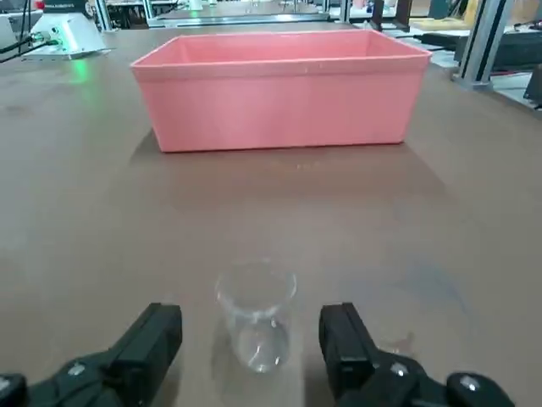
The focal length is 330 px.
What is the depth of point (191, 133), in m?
0.381
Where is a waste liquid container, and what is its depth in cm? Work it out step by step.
Location: (279, 102)
Opposite edges: (142, 95), (421, 84)
Size in pixels = sqrt((421 - 142)^2 + (95 - 84)^2) = 279 px
Real size ≈ 30.2 cm
Distance = focal length * real size / size in pixels = 330 * 30.2 / 279 = 35.7 cm
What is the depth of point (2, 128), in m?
0.488
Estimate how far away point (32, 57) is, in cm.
96.0
